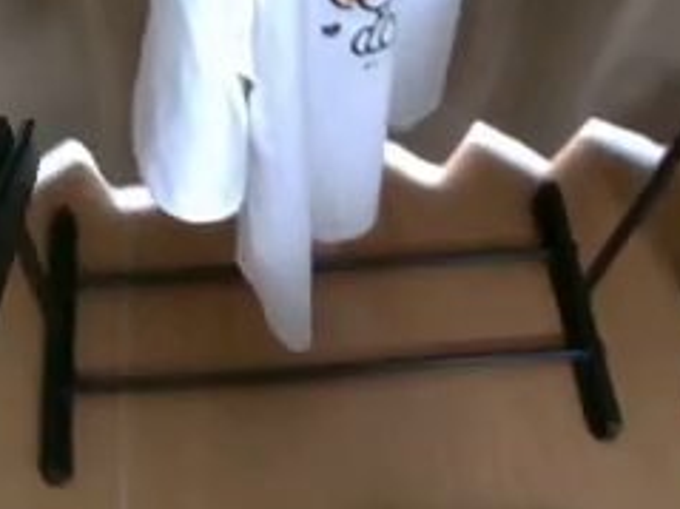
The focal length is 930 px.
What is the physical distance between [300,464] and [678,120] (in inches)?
31.04

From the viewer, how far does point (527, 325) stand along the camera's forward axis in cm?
139.1

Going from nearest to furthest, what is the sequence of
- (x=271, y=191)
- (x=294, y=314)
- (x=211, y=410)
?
(x=271, y=191) → (x=294, y=314) → (x=211, y=410)

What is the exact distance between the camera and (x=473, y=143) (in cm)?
153.8

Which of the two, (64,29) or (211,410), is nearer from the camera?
(64,29)

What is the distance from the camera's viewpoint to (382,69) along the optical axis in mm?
798

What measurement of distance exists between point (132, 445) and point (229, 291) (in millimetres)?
263

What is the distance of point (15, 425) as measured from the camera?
4.137 feet

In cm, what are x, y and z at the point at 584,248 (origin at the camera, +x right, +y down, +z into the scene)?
(37.7, -1.2, 146.1)

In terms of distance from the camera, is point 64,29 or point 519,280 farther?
point 519,280

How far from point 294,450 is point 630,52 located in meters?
0.757

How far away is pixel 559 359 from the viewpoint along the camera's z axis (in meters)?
1.363

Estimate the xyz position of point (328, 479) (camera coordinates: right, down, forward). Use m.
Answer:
(-0.016, 0.296, 1.265)

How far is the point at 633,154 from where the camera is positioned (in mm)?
1551

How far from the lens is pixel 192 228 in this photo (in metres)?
1.429

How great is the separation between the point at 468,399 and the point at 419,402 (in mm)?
68

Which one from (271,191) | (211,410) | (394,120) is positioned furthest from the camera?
(211,410)

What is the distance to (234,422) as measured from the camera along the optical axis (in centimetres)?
129.0

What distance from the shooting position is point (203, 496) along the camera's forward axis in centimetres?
124.2

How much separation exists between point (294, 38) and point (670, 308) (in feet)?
3.470

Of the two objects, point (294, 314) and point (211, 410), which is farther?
point (211, 410)

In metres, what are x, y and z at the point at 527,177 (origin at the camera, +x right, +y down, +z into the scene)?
(0.302, -0.127, 1.518)

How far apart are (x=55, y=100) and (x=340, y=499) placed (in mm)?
664
